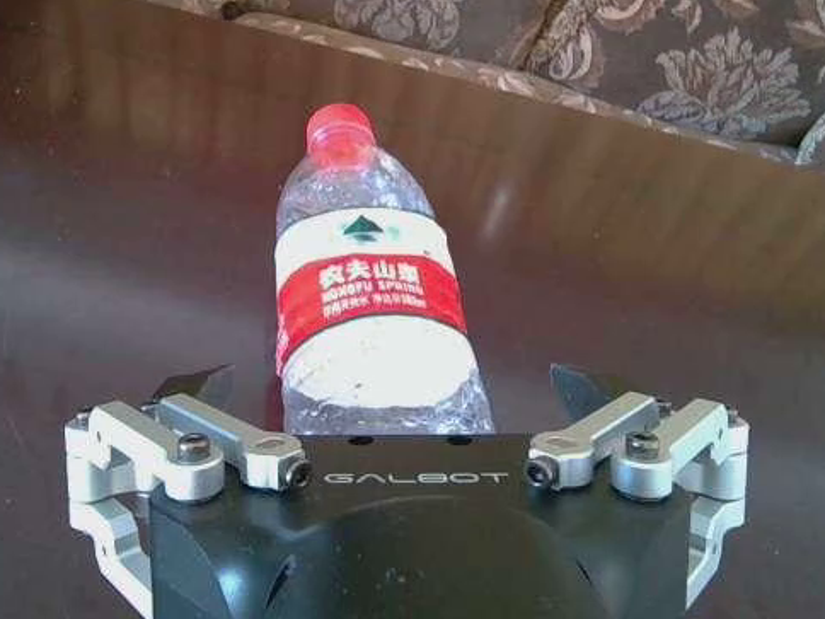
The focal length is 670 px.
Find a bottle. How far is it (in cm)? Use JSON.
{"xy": [375, 358], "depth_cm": 20.5}
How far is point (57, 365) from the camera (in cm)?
25.2
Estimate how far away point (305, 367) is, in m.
0.213
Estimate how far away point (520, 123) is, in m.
0.425
